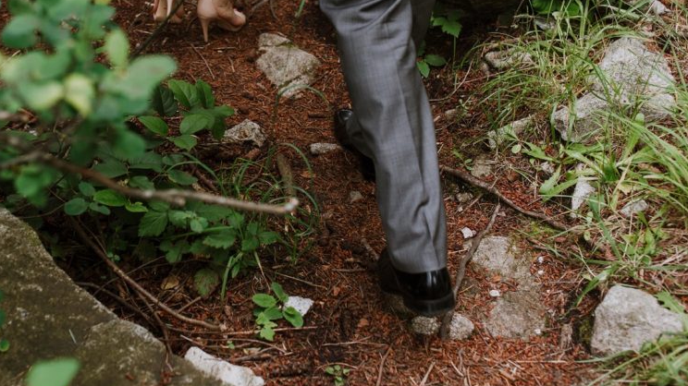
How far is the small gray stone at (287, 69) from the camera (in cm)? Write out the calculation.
Edges: (257, 41), (314, 79)
Real size ~ 27.4 cm
Size in pixels = sqrt((314 - 257)**2 + (79 - 41)**2) = 69 px
Focal length ~ 690 px
Depth = focal length * real size / size in pixels = 690 * 27.4 / 69 = 274.0 cm
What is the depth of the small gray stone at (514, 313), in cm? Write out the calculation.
Edges: (483, 321), (545, 321)
Real size ~ 17.0 cm
Size in pixels = 545 - 483 = 62 px
Depth = focal length * real size / size in pixels = 690 * 17.0 / 62 = 189.2 cm
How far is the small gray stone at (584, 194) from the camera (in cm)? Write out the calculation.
Edges: (588, 178), (575, 213)
Real size ~ 10.9 cm
Size in pixels = sqrt((588 - 575)**2 + (213 - 178)**2) = 37 px
Depth = focal length * real size / size in pixels = 690 * 10.9 / 37 = 203.3 cm
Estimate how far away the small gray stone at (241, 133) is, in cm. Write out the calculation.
Edges: (223, 133), (266, 139)
Real size ~ 14.7 cm
Size in pixels = sqrt((266 - 223)**2 + (139 - 133)**2) = 43 px
Depth = focal length * real size / size in pixels = 690 * 14.7 / 43 = 235.9 cm
